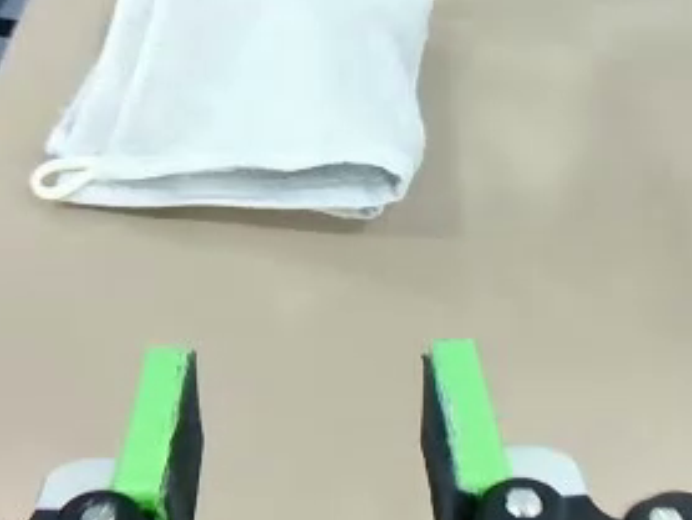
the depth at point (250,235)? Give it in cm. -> 46 cm.
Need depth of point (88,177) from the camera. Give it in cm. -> 47 cm.
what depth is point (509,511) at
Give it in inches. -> 4 in.
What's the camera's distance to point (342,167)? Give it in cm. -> 49 cm.
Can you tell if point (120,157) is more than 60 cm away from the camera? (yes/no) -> No.
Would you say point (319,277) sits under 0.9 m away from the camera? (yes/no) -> Yes.
